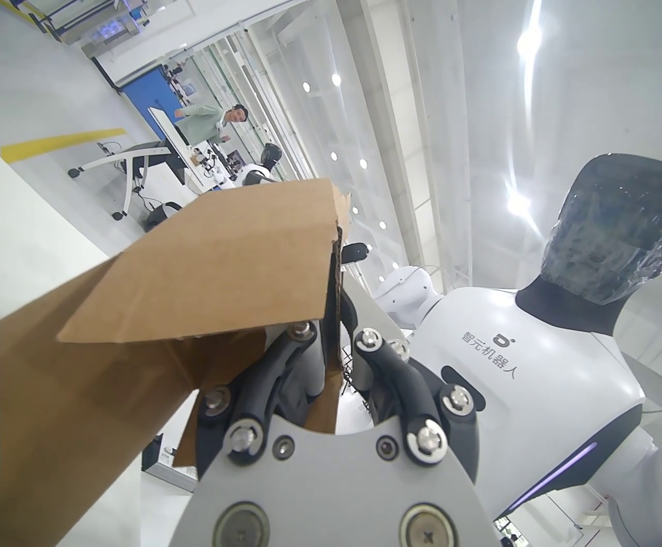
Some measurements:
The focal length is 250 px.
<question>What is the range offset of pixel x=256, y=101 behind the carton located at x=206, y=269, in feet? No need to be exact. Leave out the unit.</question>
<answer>17</answer>
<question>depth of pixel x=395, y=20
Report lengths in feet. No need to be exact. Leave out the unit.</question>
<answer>12</answer>
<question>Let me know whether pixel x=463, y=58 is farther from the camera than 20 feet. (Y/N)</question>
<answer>N</answer>
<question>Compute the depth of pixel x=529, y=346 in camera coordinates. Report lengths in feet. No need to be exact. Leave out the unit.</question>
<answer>1</answer>
